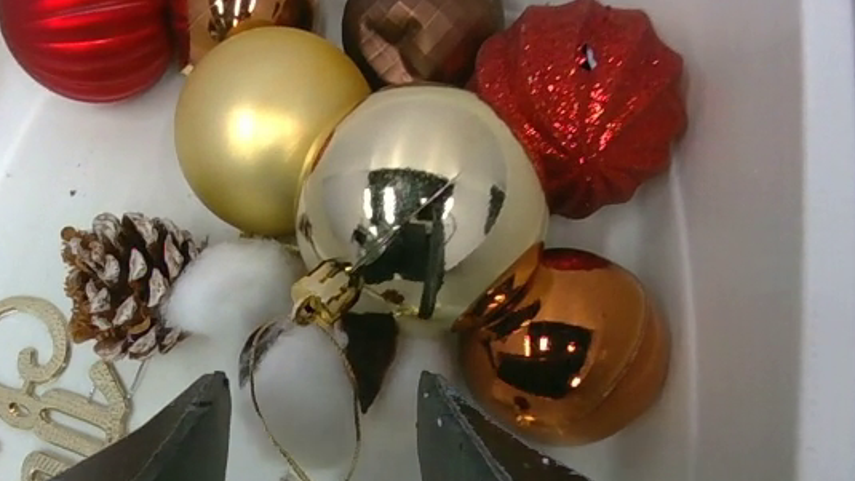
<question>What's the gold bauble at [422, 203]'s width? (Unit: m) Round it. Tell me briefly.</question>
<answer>0.05 meters wide.</answer>
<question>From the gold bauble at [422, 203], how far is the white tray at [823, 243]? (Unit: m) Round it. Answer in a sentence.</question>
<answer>My estimate is 0.07 meters.</answer>
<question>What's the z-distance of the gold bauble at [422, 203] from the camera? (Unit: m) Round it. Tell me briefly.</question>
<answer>About 0.14 meters.</answer>
